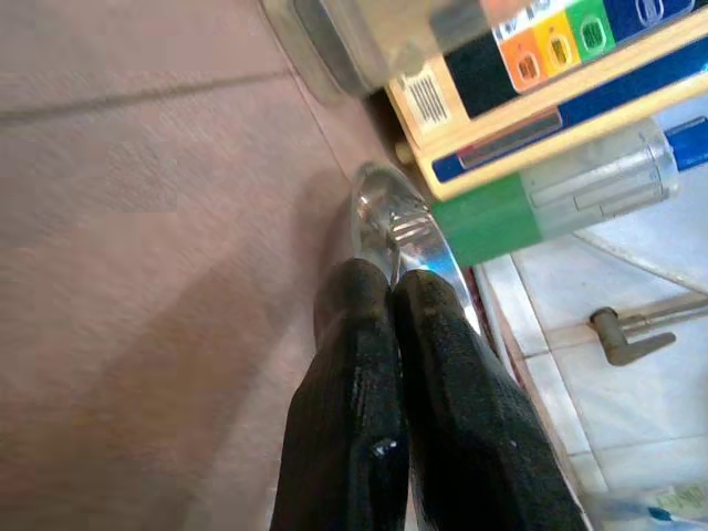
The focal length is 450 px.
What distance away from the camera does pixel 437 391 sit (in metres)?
0.062

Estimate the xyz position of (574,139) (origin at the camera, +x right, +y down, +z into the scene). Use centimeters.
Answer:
(14.4, -8.1, 28.6)

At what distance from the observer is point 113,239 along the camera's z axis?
0.108 m

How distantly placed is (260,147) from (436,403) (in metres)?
0.147

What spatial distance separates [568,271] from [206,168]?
18.70 inches

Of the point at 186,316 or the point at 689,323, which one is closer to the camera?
the point at 186,316

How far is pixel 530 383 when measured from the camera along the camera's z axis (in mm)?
577

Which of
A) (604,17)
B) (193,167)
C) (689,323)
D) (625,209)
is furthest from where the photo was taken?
(689,323)

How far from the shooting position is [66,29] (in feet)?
0.382

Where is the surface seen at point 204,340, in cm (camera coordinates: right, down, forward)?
(-4.1, 2.0, 12.2)

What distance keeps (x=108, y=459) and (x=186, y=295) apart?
0.148 feet

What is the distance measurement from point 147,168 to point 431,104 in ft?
0.718

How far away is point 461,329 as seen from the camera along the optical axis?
0.233 ft

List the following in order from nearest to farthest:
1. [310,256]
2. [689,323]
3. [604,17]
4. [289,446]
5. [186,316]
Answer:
[289,446] → [186,316] → [310,256] → [604,17] → [689,323]

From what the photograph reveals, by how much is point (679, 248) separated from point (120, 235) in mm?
546

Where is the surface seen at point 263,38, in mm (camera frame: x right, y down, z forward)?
(-44, -112, 218)

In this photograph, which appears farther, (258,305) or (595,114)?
(595,114)

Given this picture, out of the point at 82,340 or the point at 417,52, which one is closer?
the point at 82,340

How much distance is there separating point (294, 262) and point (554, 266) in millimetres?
427

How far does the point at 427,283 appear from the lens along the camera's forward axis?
0.284ft

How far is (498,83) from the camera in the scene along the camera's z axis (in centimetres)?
28.0

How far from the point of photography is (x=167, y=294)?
0.117m

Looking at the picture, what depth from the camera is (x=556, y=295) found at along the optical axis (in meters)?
0.534
